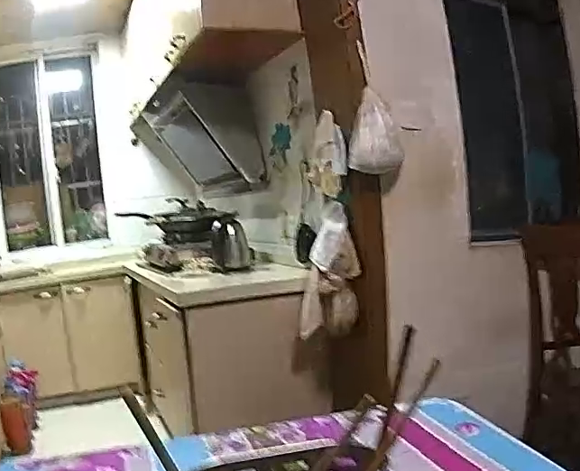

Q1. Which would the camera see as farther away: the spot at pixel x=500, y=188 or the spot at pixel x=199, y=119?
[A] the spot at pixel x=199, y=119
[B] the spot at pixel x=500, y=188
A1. [A]

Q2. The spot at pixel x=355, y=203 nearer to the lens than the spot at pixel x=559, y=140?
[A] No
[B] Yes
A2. [B]

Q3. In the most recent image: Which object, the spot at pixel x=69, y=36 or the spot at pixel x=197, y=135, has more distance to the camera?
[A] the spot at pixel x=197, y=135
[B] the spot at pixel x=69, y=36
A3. [B]

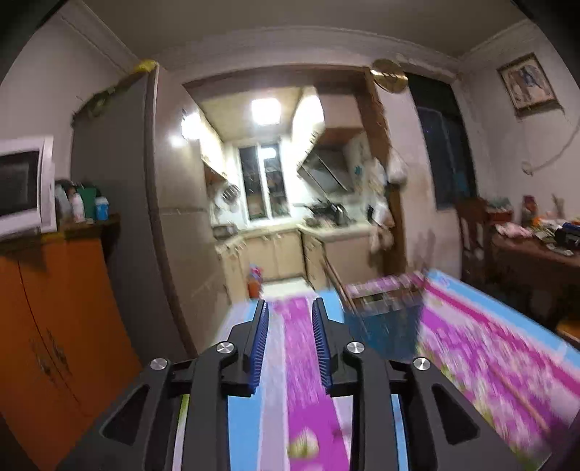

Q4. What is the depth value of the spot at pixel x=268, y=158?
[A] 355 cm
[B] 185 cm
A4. [A]

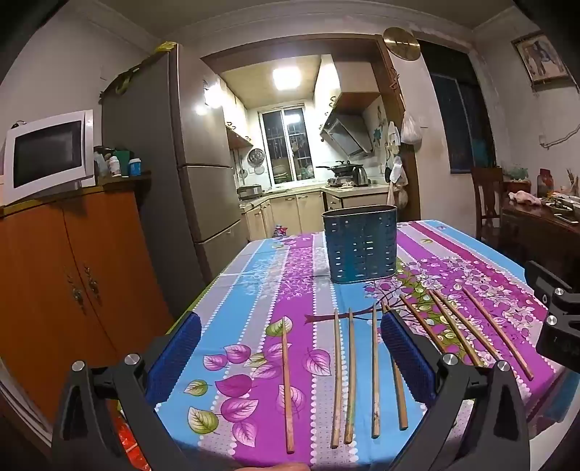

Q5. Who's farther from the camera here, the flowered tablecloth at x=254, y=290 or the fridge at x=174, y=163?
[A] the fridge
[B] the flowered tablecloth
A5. [A]

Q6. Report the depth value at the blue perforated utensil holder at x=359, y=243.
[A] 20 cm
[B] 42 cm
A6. [B]

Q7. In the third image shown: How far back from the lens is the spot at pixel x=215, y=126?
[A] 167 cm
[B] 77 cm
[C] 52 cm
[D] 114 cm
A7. [D]

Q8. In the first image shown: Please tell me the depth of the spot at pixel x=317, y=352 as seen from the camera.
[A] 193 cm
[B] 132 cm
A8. [A]

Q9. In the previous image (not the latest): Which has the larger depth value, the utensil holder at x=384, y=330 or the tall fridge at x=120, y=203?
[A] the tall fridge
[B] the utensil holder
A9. [A]

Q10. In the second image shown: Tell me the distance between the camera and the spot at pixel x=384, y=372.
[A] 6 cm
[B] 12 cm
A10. [A]

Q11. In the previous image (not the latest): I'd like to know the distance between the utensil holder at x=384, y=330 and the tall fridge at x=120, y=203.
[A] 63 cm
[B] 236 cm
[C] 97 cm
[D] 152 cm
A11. [C]

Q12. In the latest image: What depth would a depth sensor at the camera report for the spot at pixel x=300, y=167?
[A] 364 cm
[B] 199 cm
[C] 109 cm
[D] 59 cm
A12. [A]

